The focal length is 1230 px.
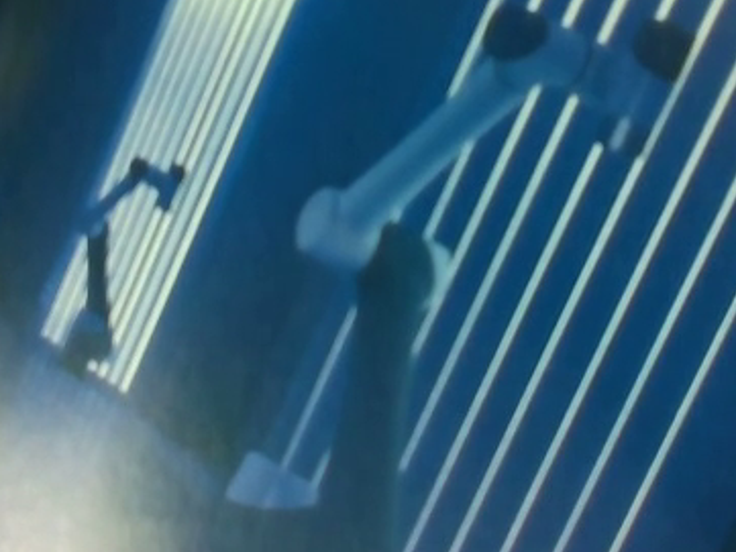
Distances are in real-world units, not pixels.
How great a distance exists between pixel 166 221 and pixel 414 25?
40 millimetres

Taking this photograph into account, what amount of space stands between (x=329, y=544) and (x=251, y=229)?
0.126ft

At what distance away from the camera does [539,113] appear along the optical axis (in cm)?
13.4

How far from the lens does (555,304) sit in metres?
0.132

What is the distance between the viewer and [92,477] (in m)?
0.158

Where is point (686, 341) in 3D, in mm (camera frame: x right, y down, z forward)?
(33, 7, 126)

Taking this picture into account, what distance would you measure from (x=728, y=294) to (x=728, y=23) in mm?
28

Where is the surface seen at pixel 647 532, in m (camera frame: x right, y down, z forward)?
(0.029, 0.026, 0.127)

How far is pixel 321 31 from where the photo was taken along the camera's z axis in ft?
0.479

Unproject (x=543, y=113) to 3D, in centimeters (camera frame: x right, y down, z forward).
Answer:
(1.9, -1.8, 13.4)

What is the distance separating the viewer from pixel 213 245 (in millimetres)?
151

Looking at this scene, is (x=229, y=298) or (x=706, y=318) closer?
(x=706, y=318)

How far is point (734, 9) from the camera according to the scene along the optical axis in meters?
0.126

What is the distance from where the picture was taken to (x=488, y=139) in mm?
137

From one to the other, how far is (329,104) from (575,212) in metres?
0.033

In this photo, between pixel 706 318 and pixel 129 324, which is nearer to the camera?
pixel 706 318

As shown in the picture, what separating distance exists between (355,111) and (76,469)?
0.192ft

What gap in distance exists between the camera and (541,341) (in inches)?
5.23

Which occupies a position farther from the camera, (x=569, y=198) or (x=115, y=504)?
(x=115, y=504)

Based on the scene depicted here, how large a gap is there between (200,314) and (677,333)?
5.8 centimetres

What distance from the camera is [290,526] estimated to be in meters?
0.145
